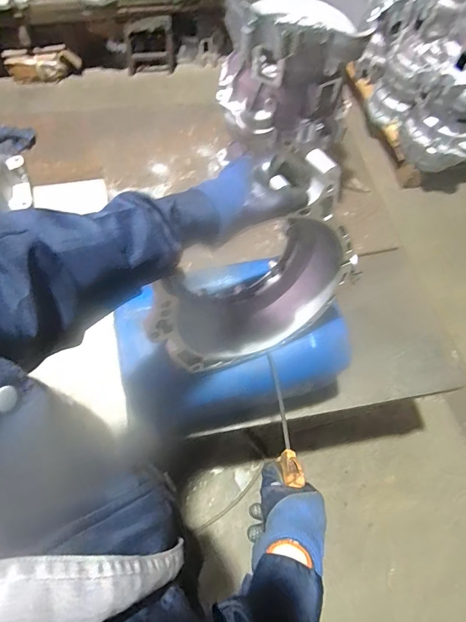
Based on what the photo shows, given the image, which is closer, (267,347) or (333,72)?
(267,347)

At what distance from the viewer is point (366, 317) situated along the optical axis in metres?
1.049

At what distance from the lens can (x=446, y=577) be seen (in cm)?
110.9

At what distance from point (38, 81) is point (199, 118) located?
4.150 feet

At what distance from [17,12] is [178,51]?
2.530ft

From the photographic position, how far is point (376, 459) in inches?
50.08

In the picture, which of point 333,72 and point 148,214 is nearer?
point 148,214

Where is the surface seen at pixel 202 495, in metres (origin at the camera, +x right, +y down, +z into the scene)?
(-0.098, 0.591, 1.209)

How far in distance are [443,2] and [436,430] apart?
59.40 inches

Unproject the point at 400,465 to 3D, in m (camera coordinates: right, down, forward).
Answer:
(0.562, 0.517, 1.264)

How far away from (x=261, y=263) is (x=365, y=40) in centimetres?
47.0

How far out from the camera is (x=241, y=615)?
324 mm

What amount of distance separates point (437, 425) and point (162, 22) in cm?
219.7

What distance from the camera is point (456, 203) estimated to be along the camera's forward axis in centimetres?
173.9

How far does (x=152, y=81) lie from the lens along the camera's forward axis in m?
2.019

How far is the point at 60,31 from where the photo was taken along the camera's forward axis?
6.382 ft

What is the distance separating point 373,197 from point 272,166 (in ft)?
2.839

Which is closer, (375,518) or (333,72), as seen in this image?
(333,72)

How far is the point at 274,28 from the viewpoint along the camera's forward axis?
0.710 metres

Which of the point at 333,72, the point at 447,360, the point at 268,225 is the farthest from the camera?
the point at 268,225

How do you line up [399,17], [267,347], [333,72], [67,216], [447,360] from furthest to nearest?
[399,17], [447,360], [333,72], [267,347], [67,216]

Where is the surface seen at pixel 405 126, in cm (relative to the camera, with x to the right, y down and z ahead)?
(74.1, -79.0, 161.6)

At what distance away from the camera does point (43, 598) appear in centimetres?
15.4
